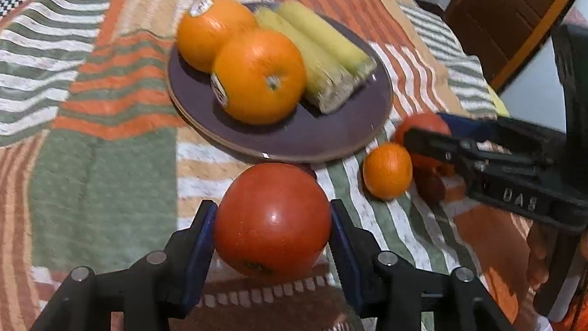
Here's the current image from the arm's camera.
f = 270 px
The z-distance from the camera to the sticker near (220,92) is 16 centimeters.
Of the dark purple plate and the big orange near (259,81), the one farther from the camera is the dark purple plate.
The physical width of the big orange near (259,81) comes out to 6 centimeters.
